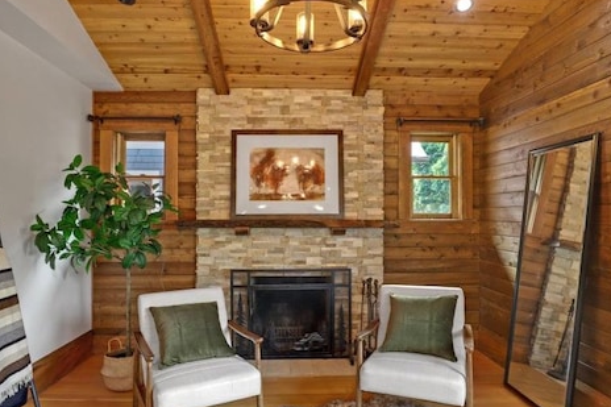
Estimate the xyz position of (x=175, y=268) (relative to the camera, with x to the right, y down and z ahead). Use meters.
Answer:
(-1.34, 0.67, 4.22)

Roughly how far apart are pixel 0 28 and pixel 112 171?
166cm

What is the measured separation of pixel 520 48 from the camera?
3.78 m

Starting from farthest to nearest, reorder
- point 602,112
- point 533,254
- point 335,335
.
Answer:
point 335,335, point 533,254, point 602,112

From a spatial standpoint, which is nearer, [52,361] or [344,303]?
[52,361]

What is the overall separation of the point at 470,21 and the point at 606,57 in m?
1.15

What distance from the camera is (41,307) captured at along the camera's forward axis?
3.35m

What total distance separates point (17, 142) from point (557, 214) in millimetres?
4084

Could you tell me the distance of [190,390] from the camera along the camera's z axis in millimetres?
2363

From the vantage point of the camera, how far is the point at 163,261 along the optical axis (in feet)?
13.8

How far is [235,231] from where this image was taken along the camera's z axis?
415 cm

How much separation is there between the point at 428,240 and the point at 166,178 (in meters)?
2.82

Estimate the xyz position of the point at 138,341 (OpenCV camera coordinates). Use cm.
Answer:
(-106, 88, 260)

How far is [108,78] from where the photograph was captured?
392 centimetres

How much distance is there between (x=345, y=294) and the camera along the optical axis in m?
4.19

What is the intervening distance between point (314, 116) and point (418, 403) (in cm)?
279

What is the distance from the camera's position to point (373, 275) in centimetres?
423

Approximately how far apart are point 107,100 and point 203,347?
9.36 ft

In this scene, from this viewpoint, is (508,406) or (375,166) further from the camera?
(375,166)

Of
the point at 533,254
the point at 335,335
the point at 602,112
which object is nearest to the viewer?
the point at 602,112

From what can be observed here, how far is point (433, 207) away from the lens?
4.52 m

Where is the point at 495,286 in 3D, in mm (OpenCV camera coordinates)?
(1859, 814, 4043)

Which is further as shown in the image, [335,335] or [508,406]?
[335,335]
